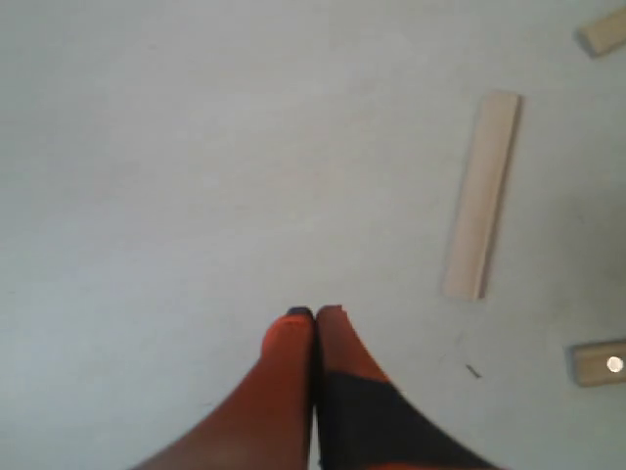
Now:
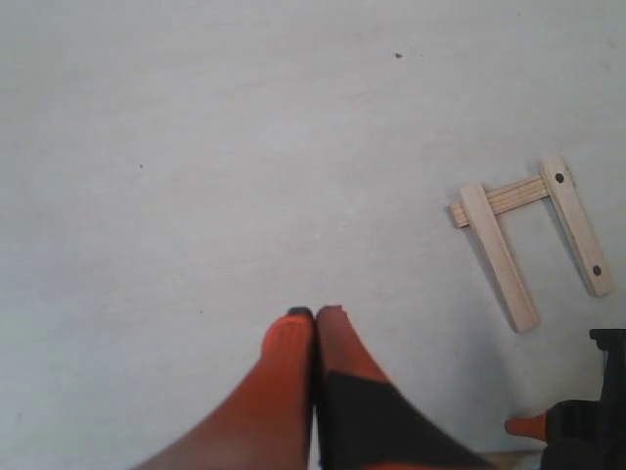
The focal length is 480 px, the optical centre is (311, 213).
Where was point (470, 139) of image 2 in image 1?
out of view
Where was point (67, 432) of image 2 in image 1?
[110, 354]
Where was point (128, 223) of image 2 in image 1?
[130, 113]
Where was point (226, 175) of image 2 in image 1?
[235, 30]
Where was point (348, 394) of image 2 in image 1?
on the gripper
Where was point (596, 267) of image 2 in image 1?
out of view
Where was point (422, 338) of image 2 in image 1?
[527, 201]
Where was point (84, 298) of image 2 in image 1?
[99, 207]
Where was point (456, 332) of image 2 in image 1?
[578, 187]
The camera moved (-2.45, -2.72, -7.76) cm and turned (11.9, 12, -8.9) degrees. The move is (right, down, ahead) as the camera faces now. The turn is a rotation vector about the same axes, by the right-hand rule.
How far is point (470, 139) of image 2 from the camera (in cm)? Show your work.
Same point in image 1: out of view, so can't triangulate
Depth by eye ≈ 39.1 cm
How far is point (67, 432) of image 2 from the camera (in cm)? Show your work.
Same point in image 1: (110, 354)
Lens distortion: small
With the camera's turn undone = (110, 354) rotated by (-11.9, -12, 8.9) degrees = (-81, 449)
Disparity in x = -81 - 67 = -148 px
Pixels from centre = -81 - 311 = -392 px
Depth = (focal length × move right - pixels from centre × move ahead) / disparity = (480 × (-2.45) - (-392) × (-7.76)) / (-148) = (-1176 - 3041.92) / (-148) = -4217.92 / (-148) = 28.5 cm
